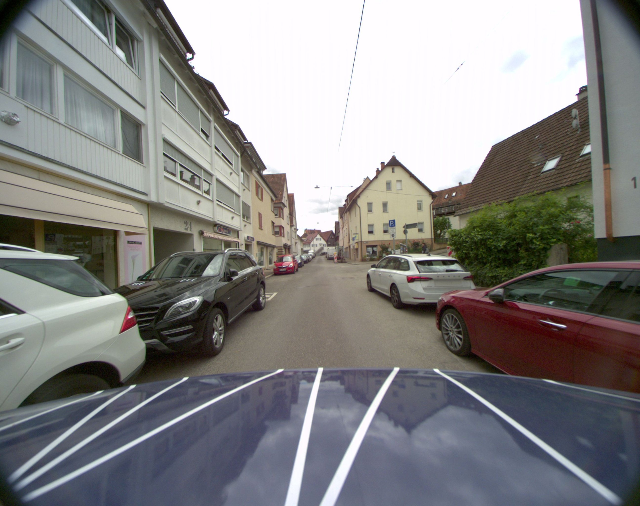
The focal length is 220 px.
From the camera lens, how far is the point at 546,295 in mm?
2129

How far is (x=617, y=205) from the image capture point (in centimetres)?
407

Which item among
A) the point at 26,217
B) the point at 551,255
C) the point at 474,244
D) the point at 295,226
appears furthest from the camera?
the point at 295,226

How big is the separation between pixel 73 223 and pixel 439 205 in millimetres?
52093

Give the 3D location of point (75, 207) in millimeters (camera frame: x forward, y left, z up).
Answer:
(4624, 5057, 978)

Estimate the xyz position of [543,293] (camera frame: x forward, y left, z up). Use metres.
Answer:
(2.14, -2.12, -0.36)

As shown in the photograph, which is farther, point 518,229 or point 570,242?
point 518,229

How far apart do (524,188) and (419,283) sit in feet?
52.8

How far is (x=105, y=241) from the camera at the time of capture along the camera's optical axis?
241 inches

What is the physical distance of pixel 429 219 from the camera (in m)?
31.1

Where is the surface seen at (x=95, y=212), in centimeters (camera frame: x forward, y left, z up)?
(500, 503, 96)

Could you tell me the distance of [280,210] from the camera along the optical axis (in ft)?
114

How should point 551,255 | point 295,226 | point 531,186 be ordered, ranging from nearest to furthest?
point 551,255 < point 531,186 < point 295,226

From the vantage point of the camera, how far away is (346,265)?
26198 millimetres

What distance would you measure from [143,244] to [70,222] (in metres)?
2.92

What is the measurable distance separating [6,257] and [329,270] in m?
17.1

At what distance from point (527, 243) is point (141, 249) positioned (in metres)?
11.2

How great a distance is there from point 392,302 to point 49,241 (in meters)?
10.6

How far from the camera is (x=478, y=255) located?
791cm

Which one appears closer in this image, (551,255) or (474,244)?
(551,255)

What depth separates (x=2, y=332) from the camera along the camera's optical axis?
4.73ft

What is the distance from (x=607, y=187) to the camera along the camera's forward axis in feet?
13.5

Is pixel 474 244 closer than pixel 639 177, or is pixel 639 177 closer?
pixel 639 177
